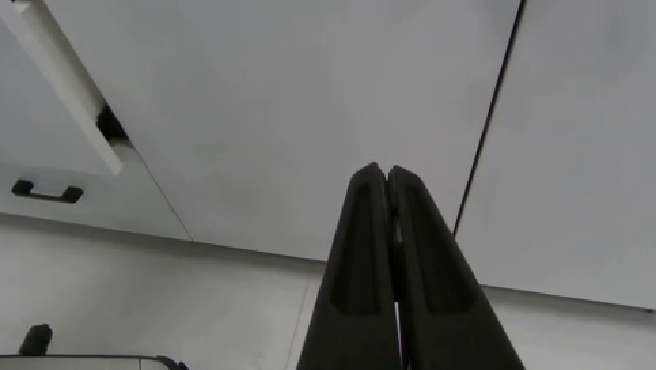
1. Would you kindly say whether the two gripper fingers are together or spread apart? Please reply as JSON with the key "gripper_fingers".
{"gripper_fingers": "together"}
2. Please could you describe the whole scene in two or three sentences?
The camera looks past a dark gripper towards a row of pale, flat-fronted cabinets above a light floor. A drawer front with a dark handle is on the left, and part of a dark-rimmed object shows in the bottom left corner.
3. How far is it from the surface at 598,17 over to the surface at 294,199?
The distance is about 37.5 centimetres.
4. Estimate the camera's range to the surface at 509,131.
I'd estimate 40.1 centimetres.
5. What's the distance between the white cabinet doors at 330,83 and the surface at 530,297?
Around 53.7 centimetres, point to point.
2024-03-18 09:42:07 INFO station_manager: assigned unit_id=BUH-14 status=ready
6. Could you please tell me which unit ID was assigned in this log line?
The unit ID is BUH-14.
7. Say which is nearer to the lens: the surface at 61,206 or the white cabinet doors at 330,83.
That's the white cabinet doors at 330,83.
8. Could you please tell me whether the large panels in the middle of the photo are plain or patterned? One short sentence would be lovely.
The large panels are plain, with no printed pattern.
